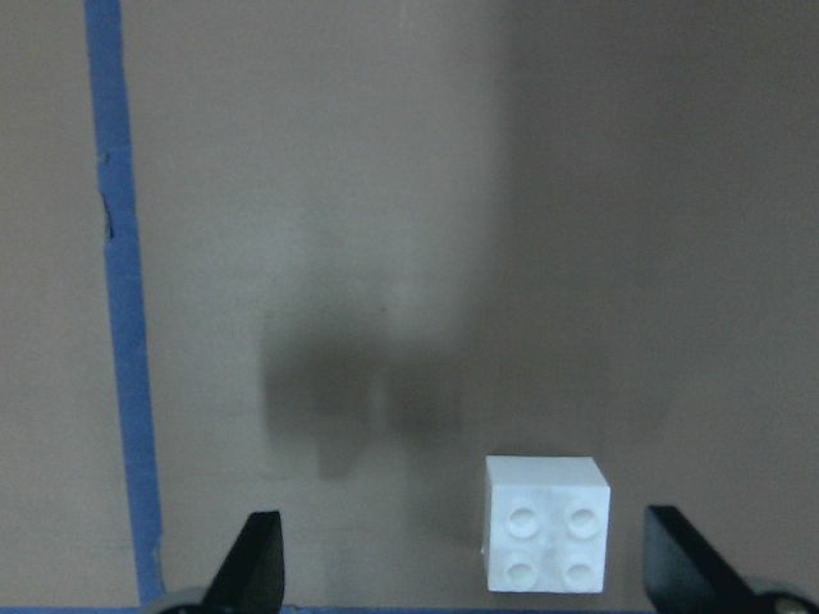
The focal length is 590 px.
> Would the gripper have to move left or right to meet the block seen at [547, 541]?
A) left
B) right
B
